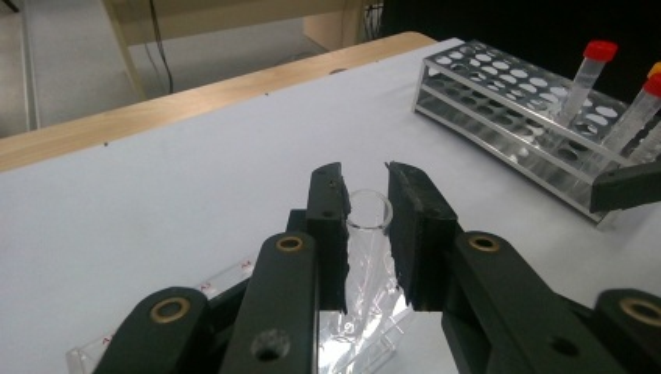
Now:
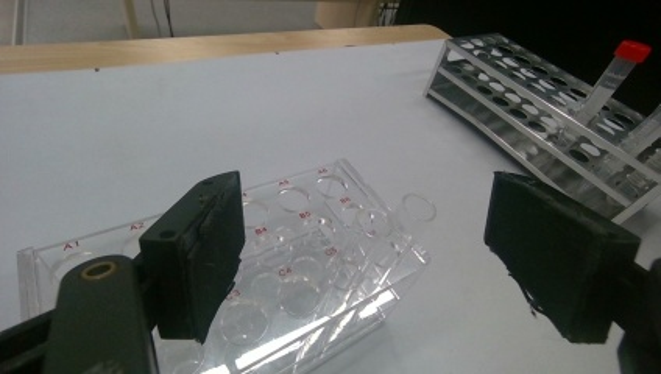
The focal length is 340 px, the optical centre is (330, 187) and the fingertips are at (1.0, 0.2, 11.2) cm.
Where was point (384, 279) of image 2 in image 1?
[389, 319]
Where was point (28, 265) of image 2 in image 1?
[76, 364]
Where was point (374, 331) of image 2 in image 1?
[388, 361]
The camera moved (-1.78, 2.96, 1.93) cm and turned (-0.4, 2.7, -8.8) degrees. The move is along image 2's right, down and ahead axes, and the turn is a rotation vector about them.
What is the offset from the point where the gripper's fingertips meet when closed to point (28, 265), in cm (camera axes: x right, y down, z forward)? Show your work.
Same point in image 1: (76, 364)
Lens distortion: small
With the camera's turn undone = (76, 364) rotated by (0.4, -2.7, 8.8) degrees = (26, 324)
Disparity in y = 324 - 265 = 59 px
Pixels from centre = 324 - 187 = 137 px
Depth = (focal length * move down - pixels from centre * move ahead) / disparity = (340 * 2.96 - 137 * 1.93) / 59 = (1006.4 - 264.41) / 59 = 741.99 / 59 = 12.6 cm
Right of the camera = (x - centre x) * depth / focal length = (28 - 330) * 12.6 / 340 = -11.2 cm
Down from the camera = (y - centre y) * depth / focal length = (265 - 187) * 12.6 / 340 = 2.9 cm
From the fingertips = (right, down, depth) - fingertips = (-11.2, 2.9, 12.6) - (1.0, 0.2, 11.2) = (-12.2, 2.7, 1.4) cm
Between the fingers? no
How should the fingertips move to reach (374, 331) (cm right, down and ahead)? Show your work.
Same point in image 1: (388, 361)
Lens distortion: small
With the camera's turn undone = (388, 361) rotated by (0.4, -2.7, 8.8) degrees = (345, 363)
Disparity in y = 363 - 331 = 32 px
Pixels from centre = 363 - 187 = 176 px
Depth = (focal length * move down - pixels from centre * move ahead) / disparity = (340 * 2.96 - 176 * 1.93) / 32 = (1006.4 - 339.68) / 32 = 666.72 / 32 = 20.8 cm
Right of the camera = (x - centre x) * depth / focal length = (374 - 330) * 20.8 / 340 = 2.7 cm
Down from the camera = (y - centre y) * depth / focal length = (331 - 187) * 20.8 / 340 = 8.8 cm
From the fingertips = (right, down, depth) - fingertips = (2.7, 8.8, 20.8) - (1.0, 0.2, 11.2) = (1.7, 8.6, 9.6) cm
Between the fingers? no
